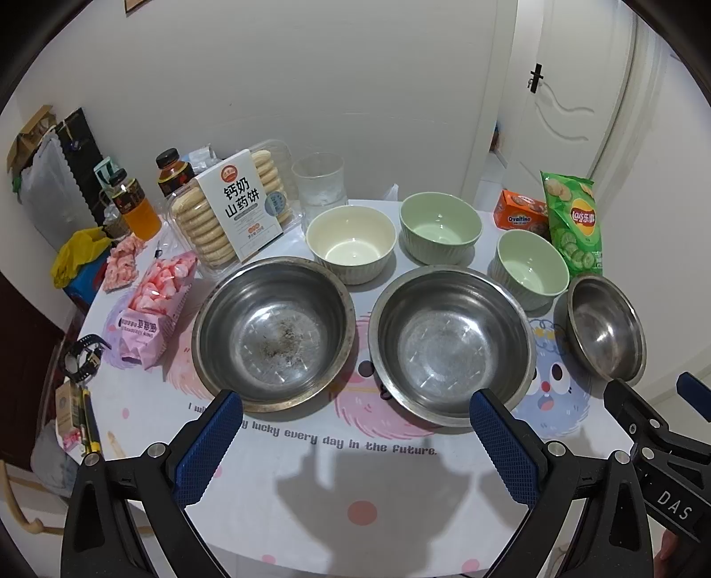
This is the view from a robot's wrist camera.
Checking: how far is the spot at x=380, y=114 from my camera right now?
Looks like 76.2 centimeters.
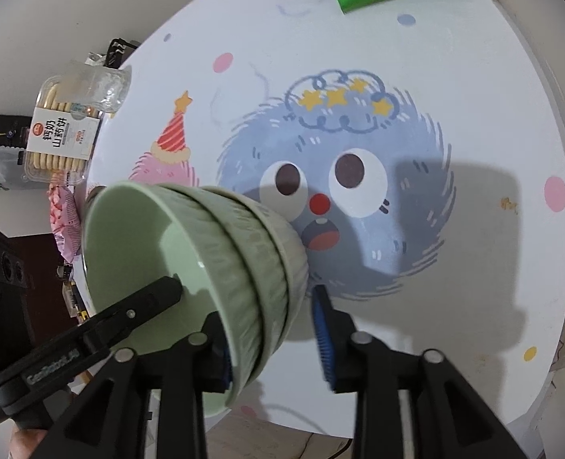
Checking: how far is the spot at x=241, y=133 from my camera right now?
Looks like 19.3 centimeters.
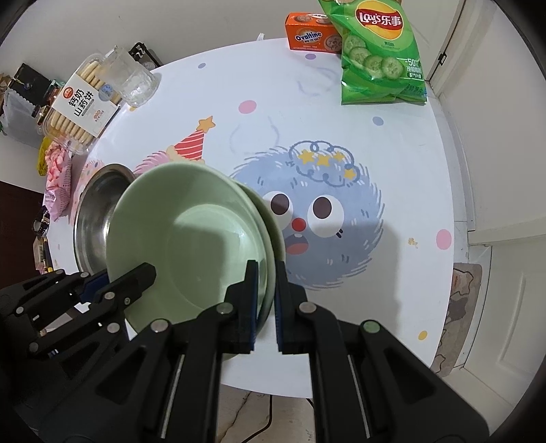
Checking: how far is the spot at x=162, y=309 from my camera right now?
Looks like 13.6 centimeters.
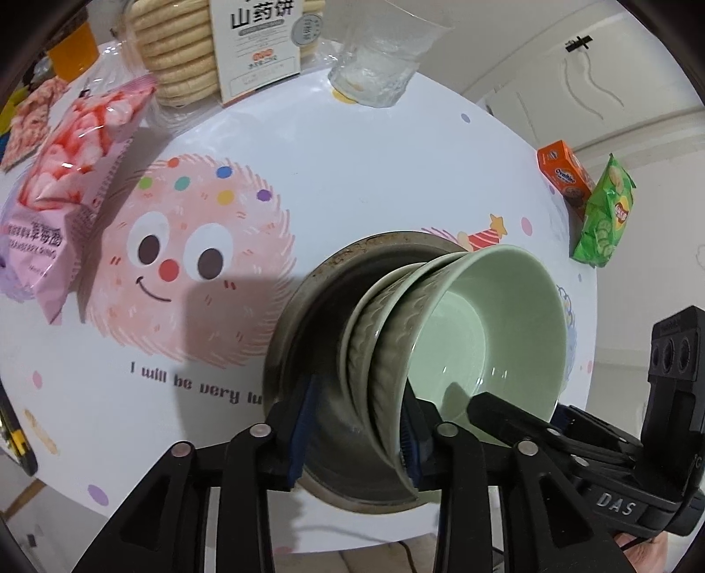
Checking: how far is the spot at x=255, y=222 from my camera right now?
Looks like 17.7 centimeters.
